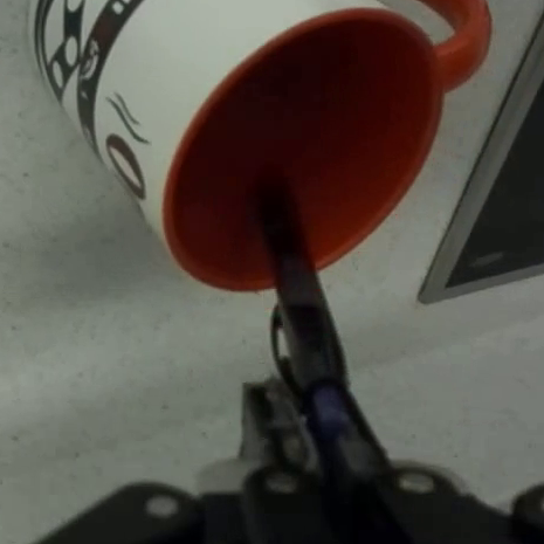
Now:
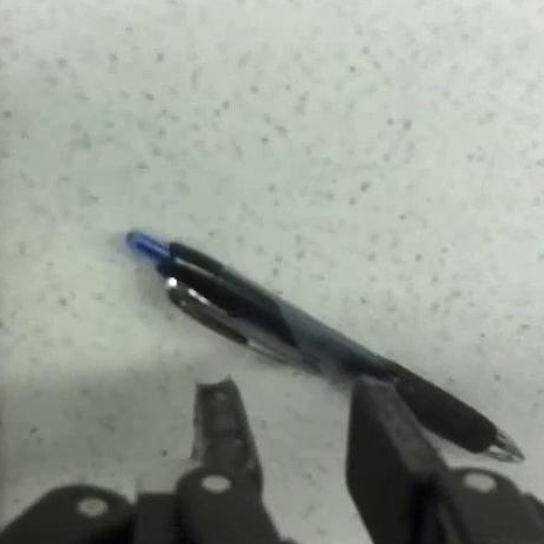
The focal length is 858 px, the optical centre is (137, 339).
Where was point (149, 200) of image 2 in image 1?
out of view
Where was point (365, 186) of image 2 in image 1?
out of view
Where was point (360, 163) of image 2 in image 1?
out of view
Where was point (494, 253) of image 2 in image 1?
out of view
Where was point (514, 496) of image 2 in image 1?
on the gripper
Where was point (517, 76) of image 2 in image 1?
out of view
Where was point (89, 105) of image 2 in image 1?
out of view
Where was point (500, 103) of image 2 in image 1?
out of view
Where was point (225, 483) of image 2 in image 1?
on the gripper
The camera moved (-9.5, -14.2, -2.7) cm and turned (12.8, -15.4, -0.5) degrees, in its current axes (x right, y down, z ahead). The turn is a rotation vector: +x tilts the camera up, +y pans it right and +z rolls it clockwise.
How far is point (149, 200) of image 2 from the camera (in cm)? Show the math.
Same point in image 1: out of view, so can't triangulate
Depth ≈ 19.2 cm
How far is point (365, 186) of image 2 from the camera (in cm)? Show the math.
Same point in image 1: out of view, so can't triangulate
Depth ≈ 20.2 cm
